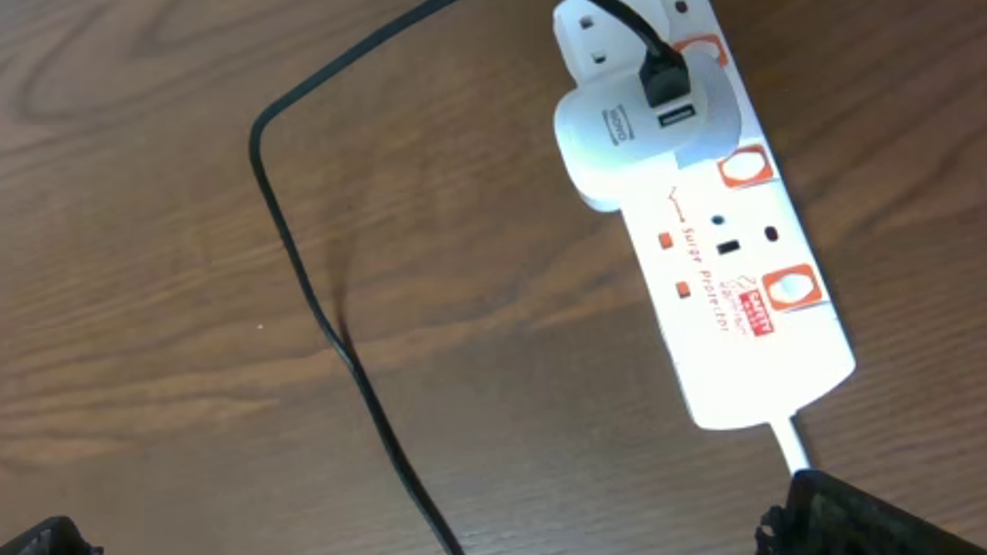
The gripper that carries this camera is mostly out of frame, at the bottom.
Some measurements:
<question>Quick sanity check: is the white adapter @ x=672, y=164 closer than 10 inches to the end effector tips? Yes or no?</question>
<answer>yes</answer>
